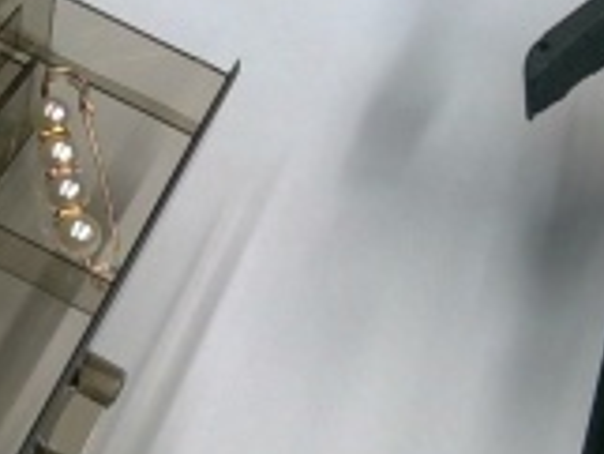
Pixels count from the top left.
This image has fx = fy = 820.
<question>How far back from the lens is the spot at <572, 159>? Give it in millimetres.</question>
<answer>I'd say 361 millimetres.</answer>
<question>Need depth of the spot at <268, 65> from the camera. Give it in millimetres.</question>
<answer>337 millimetres or so.</answer>
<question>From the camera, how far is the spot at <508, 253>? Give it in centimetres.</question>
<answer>Depth: 32.0 centimetres.</answer>
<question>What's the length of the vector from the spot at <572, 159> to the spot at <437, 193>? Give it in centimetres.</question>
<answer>Straight line: 6.7 centimetres.</answer>
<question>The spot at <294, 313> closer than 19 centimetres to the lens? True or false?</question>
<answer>False.</answer>
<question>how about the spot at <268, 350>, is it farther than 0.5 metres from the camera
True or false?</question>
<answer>False.</answer>
